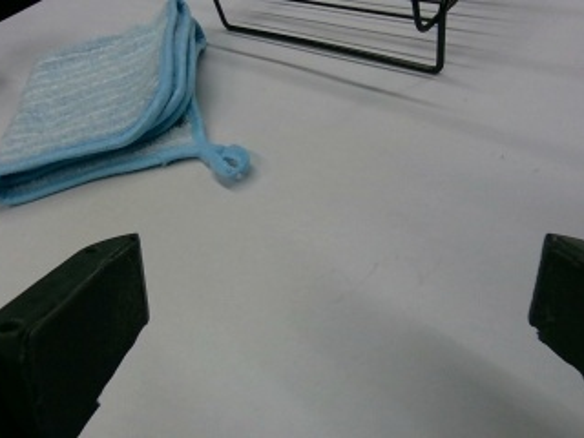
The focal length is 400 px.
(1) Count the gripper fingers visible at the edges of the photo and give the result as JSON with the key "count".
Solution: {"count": 2}
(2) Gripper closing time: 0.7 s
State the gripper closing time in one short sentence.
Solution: The gripper closing time is 0.7 s.
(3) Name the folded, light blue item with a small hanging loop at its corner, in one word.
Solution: Cloth
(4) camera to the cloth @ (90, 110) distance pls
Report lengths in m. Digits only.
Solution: 0.258
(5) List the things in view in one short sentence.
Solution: A folded blue cloth, part of a black wire rack and two dark gripper fingers are in view on a pale surface.
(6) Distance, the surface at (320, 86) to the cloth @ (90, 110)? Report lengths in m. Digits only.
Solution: 0.149
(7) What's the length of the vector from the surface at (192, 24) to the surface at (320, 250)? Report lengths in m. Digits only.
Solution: 0.211
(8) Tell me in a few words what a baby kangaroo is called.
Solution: A joey
